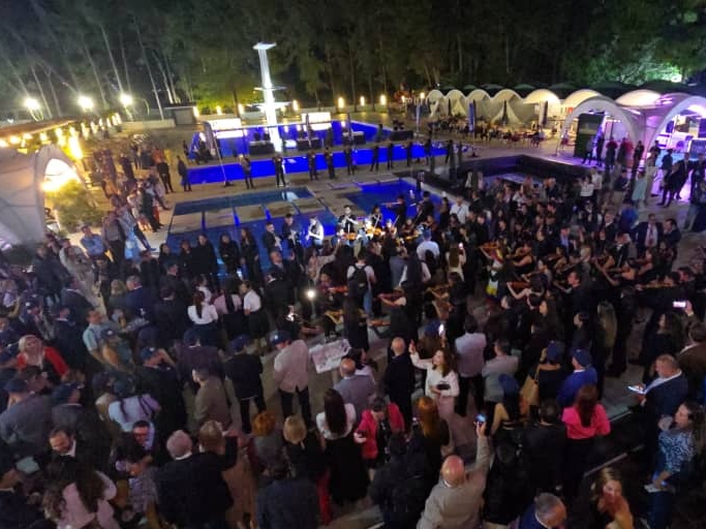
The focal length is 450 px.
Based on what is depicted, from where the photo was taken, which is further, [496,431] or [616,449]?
[616,449]

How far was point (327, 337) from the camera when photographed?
22.7 feet

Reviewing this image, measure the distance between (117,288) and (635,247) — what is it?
856 centimetres

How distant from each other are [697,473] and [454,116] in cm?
3085

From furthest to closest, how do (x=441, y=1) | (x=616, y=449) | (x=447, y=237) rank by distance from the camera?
(x=441, y=1), (x=447, y=237), (x=616, y=449)

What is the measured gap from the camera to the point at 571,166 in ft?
54.2

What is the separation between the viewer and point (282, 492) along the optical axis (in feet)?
10.3

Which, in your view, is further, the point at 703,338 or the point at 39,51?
the point at 39,51

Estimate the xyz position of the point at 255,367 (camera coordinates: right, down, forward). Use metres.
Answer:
(-1.01, 1.11, 5.00)

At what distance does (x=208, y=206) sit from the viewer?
57.9 ft

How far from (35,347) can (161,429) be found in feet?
6.29

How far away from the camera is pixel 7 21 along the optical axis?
4790 cm

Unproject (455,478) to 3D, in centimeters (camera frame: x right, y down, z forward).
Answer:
(66, 137, 278)

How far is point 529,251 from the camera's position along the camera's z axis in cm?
747

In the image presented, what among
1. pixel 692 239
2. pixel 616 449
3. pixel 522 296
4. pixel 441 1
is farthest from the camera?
pixel 441 1

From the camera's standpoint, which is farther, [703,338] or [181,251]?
[181,251]

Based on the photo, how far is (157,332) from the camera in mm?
5875

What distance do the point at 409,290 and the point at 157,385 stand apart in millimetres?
3392

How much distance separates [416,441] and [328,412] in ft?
2.64

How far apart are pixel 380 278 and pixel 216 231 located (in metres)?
9.07

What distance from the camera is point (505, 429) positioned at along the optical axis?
142 inches

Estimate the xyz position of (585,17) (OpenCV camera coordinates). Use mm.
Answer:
(17953, -19065, 32878)

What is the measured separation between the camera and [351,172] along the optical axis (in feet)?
66.3
